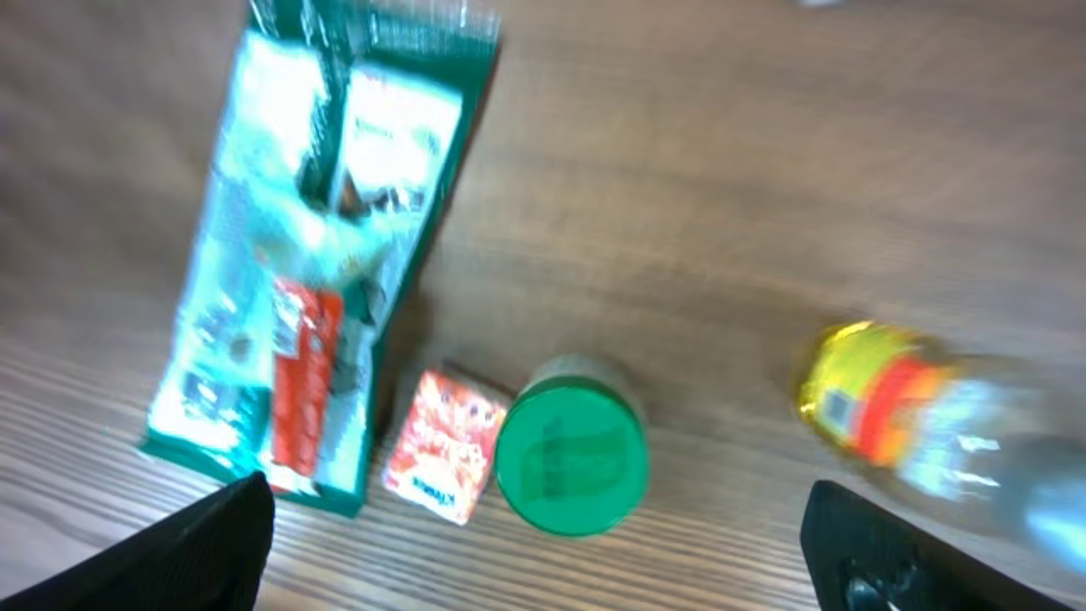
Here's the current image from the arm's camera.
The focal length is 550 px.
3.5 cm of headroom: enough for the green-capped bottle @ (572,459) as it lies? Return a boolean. False
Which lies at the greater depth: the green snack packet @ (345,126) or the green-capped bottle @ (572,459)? The green snack packet.
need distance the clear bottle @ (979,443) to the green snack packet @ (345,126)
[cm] 30.8 cm.
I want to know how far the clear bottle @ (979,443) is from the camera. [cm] 16.8 cm.
